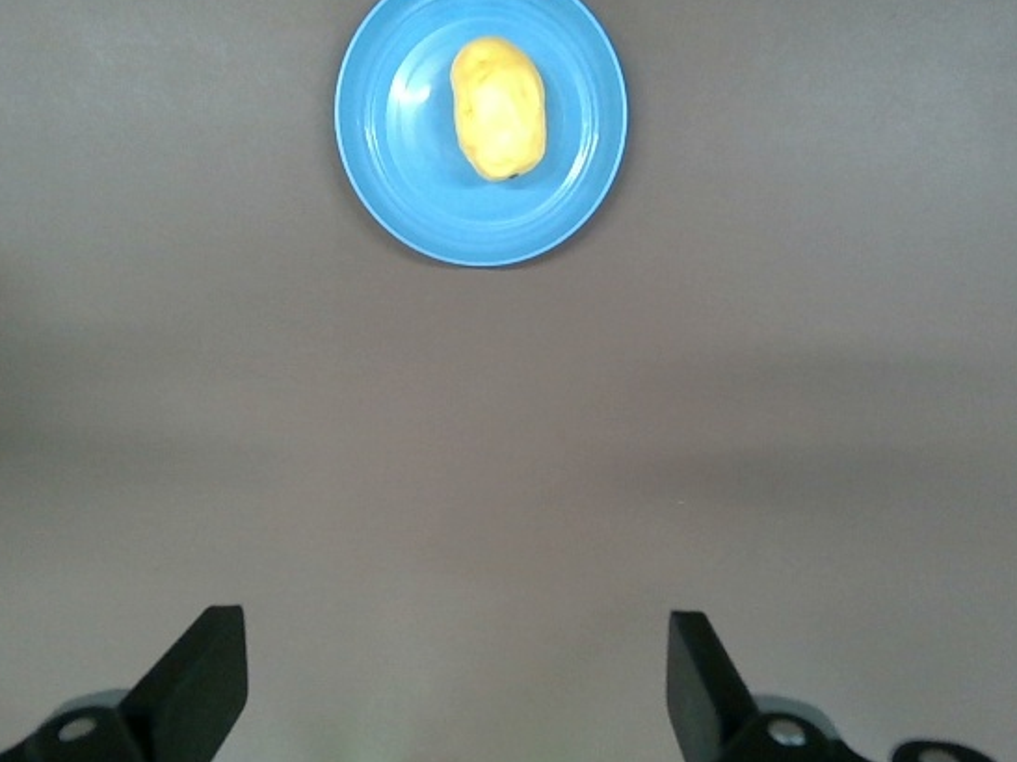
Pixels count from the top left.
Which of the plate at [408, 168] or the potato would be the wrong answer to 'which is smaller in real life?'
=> the plate
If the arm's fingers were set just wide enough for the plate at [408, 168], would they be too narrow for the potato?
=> no
